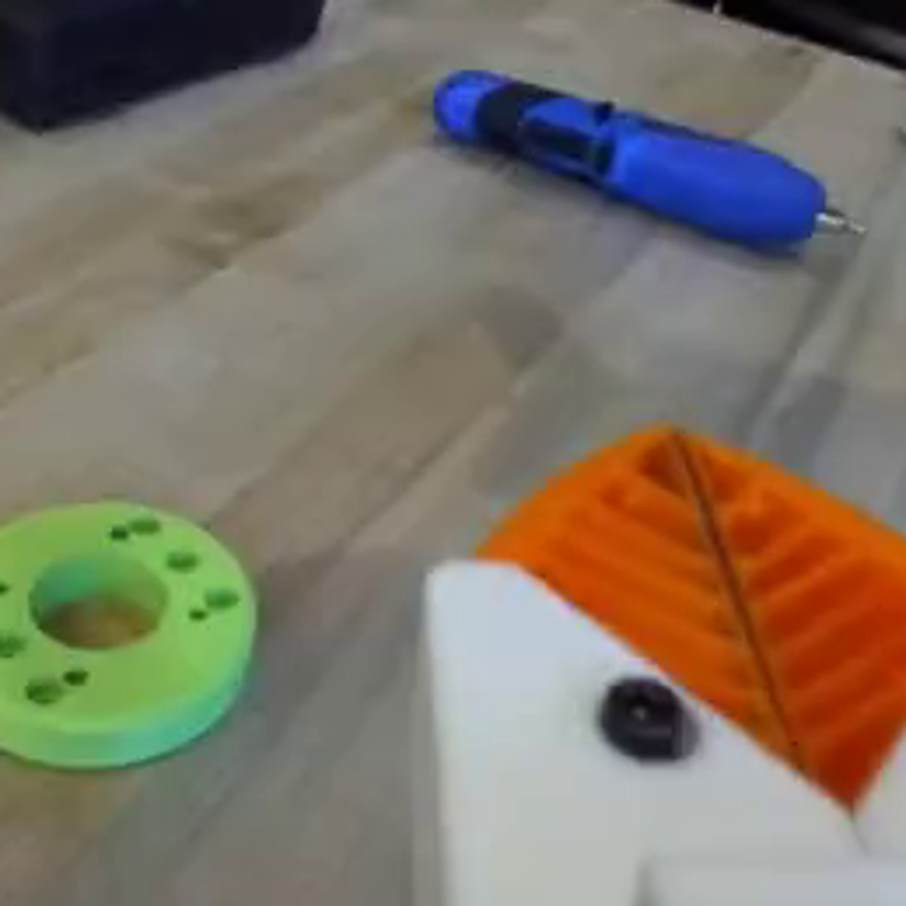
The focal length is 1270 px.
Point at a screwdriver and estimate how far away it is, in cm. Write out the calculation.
Location: (638, 159)
Opposite edges: (441, 83), (821, 224)
Size in pixels = sqrt((821 - 441)**2 + (224 - 83)**2) = 405 px
Physical size ~ 20.8 cm
Depth = focal length * physical size / size in pixels = 1270 * 20.8 / 405 = 65.2 cm
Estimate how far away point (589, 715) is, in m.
0.12
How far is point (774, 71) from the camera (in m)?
0.86
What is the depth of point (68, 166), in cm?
61.0
